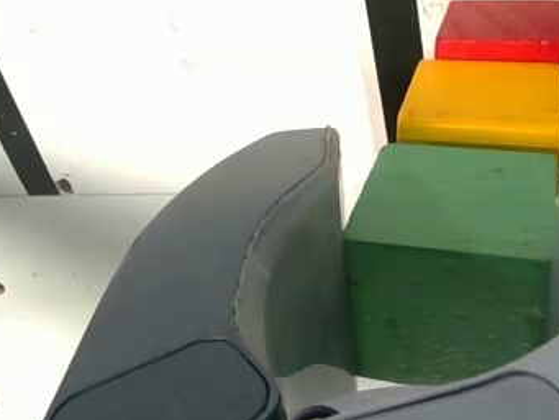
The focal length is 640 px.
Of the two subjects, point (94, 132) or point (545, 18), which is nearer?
point (545, 18)

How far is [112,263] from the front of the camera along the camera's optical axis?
34.4cm

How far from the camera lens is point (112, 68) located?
0.274 m

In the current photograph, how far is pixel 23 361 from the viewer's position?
425 millimetres

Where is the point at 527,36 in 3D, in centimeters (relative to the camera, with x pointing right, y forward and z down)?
(7.0, 17.5, -4.9)

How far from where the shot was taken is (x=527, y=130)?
143mm

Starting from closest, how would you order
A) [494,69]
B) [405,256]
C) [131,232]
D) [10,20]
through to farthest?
1. [405,256]
2. [494,69]
3. [10,20]
4. [131,232]

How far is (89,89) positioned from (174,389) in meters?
0.234

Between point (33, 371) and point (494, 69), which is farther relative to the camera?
point (33, 371)

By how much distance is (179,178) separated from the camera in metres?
0.296

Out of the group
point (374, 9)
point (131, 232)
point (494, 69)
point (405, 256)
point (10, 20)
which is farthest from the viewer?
point (131, 232)

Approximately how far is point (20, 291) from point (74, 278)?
0.044 meters

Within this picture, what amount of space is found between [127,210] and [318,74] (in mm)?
127

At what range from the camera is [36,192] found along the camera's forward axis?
1.090ft

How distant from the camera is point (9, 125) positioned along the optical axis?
312 millimetres

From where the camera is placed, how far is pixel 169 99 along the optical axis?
27.3cm

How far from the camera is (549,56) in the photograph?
17.2 centimetres

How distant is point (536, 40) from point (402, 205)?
8.2 centimetres

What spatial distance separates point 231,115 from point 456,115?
0.132 m

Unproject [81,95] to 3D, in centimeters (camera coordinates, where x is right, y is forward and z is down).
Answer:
(-8.6, 28.8, -5.0)

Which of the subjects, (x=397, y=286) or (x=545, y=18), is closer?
(x=397, y=286)

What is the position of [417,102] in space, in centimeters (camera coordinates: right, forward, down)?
(3.5, 16.1, -2.7)

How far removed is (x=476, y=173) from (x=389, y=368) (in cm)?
4.4
